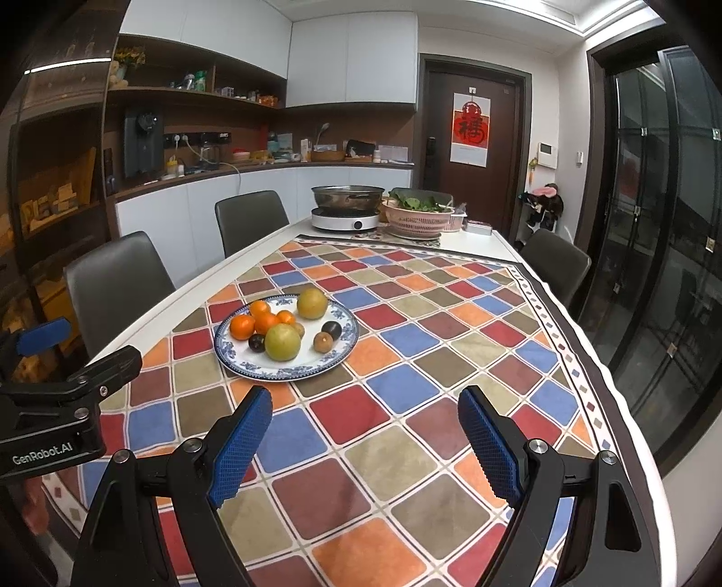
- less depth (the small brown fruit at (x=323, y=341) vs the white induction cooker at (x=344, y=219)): The small brown fruit.
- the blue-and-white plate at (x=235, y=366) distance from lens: 32.7 centimeters.
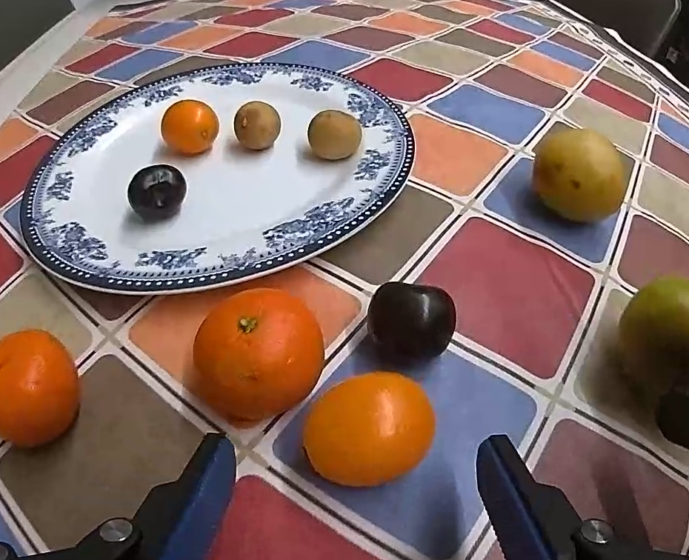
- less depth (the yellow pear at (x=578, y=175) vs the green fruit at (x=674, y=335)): The green fruit.
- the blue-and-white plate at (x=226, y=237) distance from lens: 19.2 centimeters.
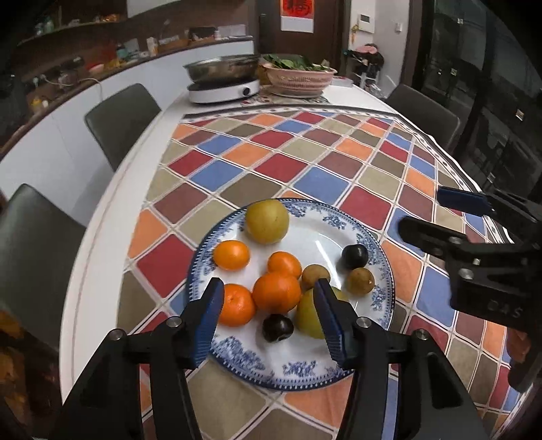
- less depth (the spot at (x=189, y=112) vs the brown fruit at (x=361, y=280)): The brown fruit at (x=361, y=280).
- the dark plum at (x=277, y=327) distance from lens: 16.2 centimeters.
